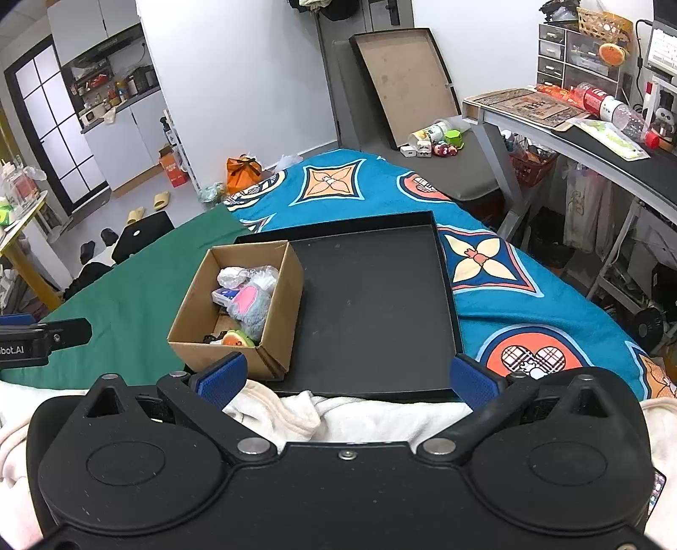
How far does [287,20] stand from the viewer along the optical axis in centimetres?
116.5

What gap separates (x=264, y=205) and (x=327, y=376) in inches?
18.12

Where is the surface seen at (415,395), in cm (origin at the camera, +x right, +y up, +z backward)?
(7.6, -13.2, -33.7)

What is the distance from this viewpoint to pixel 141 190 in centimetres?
202.9

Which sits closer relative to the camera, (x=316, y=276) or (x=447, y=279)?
(x=447, y=279)

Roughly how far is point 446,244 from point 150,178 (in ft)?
8.345

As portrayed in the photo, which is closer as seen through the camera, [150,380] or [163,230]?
[150,380]

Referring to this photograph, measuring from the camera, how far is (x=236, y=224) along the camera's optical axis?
67.9 cm

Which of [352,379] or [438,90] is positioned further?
[438,90]

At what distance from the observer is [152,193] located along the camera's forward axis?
191.8 cm

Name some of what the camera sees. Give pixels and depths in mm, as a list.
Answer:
- desk (571,135): 333 mm
- black tray (372,305): 458 mm
- cream towel (338,415): 318 mm
- blue patterned blanket (507,275): 448 mm
- cardboard box (275,338): 362 mm

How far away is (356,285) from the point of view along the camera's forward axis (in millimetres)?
488

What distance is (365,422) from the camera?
0.312 m

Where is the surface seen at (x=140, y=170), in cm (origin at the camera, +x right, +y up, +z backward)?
(-170.6, 89.2, -207.5)

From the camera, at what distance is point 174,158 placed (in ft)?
5.780

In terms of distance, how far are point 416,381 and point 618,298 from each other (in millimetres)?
608

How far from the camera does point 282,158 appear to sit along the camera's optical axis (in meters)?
1.490

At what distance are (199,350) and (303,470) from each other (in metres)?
0.345
